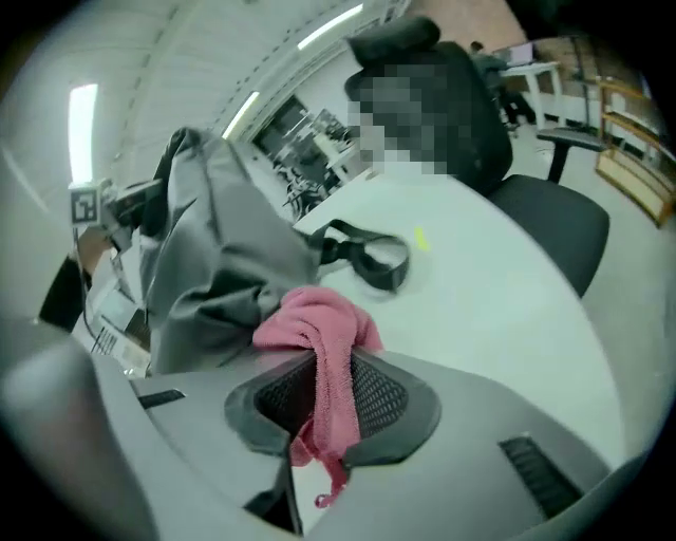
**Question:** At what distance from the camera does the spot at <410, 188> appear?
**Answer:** Approximately 23.1 cm.

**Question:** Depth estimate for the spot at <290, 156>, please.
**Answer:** Looks like 422.0 cm.

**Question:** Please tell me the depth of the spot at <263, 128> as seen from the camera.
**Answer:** The depth is 345.7 cm.

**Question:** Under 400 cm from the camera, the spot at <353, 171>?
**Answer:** Yes

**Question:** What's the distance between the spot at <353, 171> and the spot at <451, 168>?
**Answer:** Around 239.8 cm, point to point.

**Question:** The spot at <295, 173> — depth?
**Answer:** Roughly 429.8 cm from the viewpoint.

